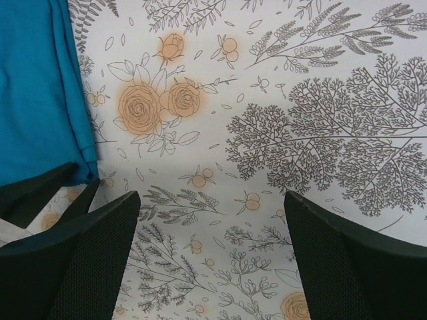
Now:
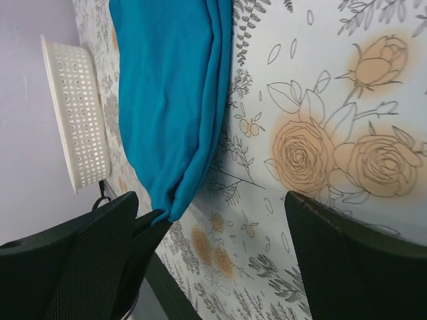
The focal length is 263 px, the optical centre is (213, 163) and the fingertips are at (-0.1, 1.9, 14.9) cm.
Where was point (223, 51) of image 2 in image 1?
[69, 39]
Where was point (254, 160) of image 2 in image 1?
[104, 122]
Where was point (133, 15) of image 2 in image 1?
out of view
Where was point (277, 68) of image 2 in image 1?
[113, 52]
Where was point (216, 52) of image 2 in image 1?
[62, 37]
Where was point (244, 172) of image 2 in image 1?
[96, 135]
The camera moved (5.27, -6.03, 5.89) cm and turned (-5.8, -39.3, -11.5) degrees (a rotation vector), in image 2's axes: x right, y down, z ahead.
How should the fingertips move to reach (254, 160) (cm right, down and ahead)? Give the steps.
Same point in image 1: (104, 122)
Lens distortion: small
With the camera's turn undone = (104, 122) rotated by (5.8, 39.3, 11.5) degrees = (304, 92)
Disparity in y = 92 - 160 = -68 px
Pixels from centre = 92 - 163 = -71 px
Depth = (focal length * move down - pixels from centre * move ahead) / disparity = (263 * (-6.03) - (-71) * 5.89) / (-68) = (-1585.89 - (-418.19)) / (-68) = -1167.7 / (-68) = 17.2 cm
Right of the camera = (x - centre x) * depth / focal length = (254 - 213) * 17.2 / 263 = 2.7 cm
Down from the camera = (y - centre y) * depth / focal length = (160 - 163) * 17.2 / 263 = -0.2 cm
Offset = (right, down, depth) - fingertips = (2.7, -0.2, 17.2) - (-0.1, 1.9, 14.9) = (2.8, -2.1, 2.3) cm
Would closing now pinch that exact spot? no
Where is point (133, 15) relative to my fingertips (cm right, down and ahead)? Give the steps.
Same point in image 1: out of view, so can't triangulate
Estimated depth ~ 23.8 cm
Right of the camera ~ -7.3 cm
Down from the camera ~ -13.6 cm
Offset = (right, down, depth) - fingertips = (-7.3, -13.6, 23.8) - (-0.1, 1.9, 14.9) = (-7.2, -15.5, 8.9) cm
Would closing now pinch that exact spot? no
